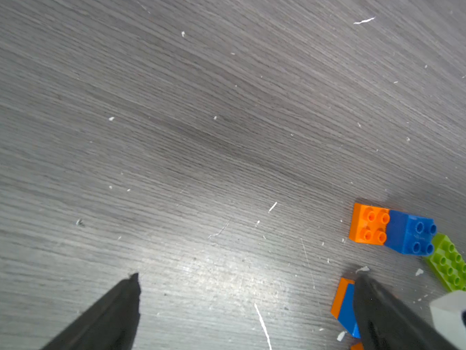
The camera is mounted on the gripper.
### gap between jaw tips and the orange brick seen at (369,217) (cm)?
I estimate 16.0 centimetres.

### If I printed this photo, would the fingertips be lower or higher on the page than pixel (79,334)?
In the photo, the fingertips appear higher than pixel (79,334).

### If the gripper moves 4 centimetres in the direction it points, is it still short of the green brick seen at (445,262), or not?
yep

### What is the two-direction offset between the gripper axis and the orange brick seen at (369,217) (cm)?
The in-plane displacement from the gripper axis to the orange brick seen at (369,217) amounts to 11.4 centimetres to the right and 4.6 centimetres down.

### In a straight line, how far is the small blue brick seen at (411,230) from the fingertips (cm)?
17.5 centimetres, roughly.

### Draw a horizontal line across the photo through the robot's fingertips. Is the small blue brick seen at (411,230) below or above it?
The small blue brick seen at (411,230) appears above the robot's fingertips in the photo.

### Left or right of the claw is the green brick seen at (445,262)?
From what I can see, right.

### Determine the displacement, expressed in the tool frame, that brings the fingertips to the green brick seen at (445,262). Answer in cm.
In the end effector's own frame, reaching the green brick seen at (445,262) takes a move of 20.7 centimetres to the right, 10.2 centimetres down and 10.4 centimetres forward.

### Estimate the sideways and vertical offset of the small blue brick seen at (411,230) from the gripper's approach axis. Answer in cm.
Move the gripper 14.3 centimetres to the right and 4.8 centimetres down.

